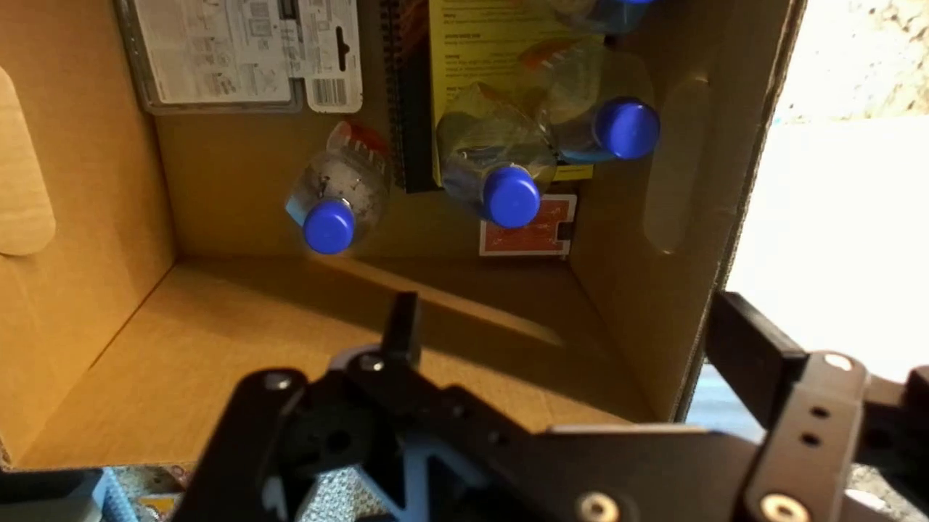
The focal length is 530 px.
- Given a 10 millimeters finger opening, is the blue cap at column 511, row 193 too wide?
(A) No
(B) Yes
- B
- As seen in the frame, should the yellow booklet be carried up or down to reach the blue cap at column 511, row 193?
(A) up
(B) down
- B
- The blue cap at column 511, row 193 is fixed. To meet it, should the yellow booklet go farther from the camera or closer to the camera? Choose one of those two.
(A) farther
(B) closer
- B
